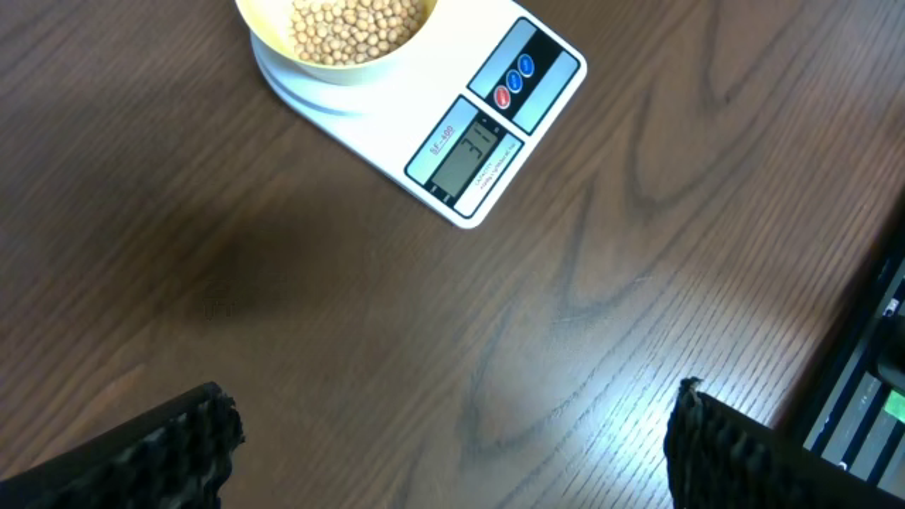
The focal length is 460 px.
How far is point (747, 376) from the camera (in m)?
0.318
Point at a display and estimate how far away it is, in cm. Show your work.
Location: (470, 153)
Opposite edges: (443, 188), (487, 129)
Apparent size = sqrt((487 - 443)^2 + (188 - 129)^2) = 74 px
Real size ≈ 5.1 cm
Distance from the camera = focal length * real size / apparent size = 460 * 5.1 / 74 = 31.7 cm
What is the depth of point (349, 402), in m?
0.306
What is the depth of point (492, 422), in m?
0.308
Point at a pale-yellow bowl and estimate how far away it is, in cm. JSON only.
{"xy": [375, 68], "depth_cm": 26.1}
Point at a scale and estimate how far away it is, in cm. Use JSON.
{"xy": [447, 122], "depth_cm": 31.0}
